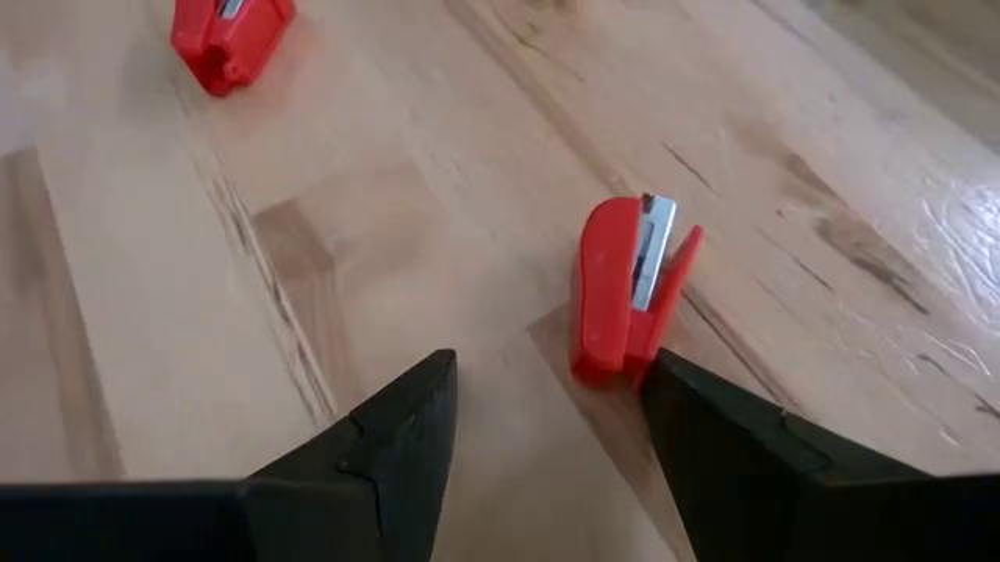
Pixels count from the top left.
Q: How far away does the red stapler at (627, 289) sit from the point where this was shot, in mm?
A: From the viewpoint of this photo, the red stapler at (627, 289) is 101 mm away.
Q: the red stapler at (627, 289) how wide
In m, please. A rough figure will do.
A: The span of the red stapler at (627, 289) from edge to edge is 0.02 m.
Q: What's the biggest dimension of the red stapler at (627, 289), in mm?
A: The length of the red stapler at (627, 289) is about 44 mm.
